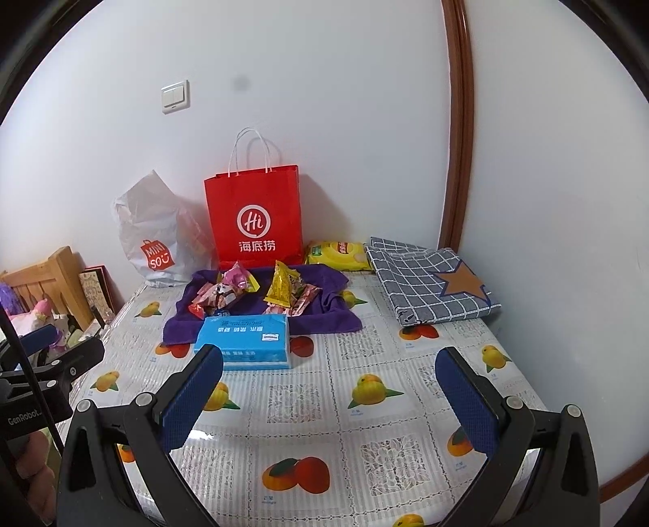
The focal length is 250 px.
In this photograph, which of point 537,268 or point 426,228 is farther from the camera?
point 426,228

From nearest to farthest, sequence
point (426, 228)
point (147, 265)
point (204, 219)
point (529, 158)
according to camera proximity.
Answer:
1. point (529, 158)
2. point (147, 265)
3. point (204, 219)
4. point (426, 228)

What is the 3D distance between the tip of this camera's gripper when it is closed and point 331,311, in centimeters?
34.4

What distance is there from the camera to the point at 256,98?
509 mm

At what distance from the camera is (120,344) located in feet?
1.309

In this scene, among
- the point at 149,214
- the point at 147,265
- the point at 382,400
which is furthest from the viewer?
the point at 147,265

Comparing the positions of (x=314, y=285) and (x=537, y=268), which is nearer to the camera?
(x=537, y=268)

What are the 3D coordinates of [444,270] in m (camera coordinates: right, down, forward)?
(0.311, -0.016, 0.627)

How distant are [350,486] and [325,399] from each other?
142mm

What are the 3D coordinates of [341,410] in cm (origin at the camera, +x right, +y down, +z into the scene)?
(1.7, 19.2, 32.0)

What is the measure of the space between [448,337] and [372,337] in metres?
0.152

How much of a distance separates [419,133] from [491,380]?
64.1 centimetres

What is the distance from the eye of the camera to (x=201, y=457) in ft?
0.782

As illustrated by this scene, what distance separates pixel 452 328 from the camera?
466 millimetres

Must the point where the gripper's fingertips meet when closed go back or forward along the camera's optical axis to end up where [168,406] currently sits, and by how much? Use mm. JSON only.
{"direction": "back", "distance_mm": 68}

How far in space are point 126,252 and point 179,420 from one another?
2.368 ft

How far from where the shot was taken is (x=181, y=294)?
1.879ft

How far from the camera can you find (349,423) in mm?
301

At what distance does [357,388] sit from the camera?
35.7 cm

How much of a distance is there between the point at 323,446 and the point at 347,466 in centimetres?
4.2

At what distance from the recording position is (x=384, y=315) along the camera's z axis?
0.506 meters

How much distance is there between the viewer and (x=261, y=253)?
0.619 meters

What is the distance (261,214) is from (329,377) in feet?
1.309

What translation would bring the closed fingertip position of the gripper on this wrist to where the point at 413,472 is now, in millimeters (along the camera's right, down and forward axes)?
(104, 210, 100)

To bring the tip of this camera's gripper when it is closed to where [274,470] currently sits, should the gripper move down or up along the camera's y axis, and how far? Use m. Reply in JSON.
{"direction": "down", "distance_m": 0.208}

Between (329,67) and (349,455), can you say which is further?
(329,67)

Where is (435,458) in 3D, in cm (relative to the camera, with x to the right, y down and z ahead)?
(13.8, 23.9, 24.1)
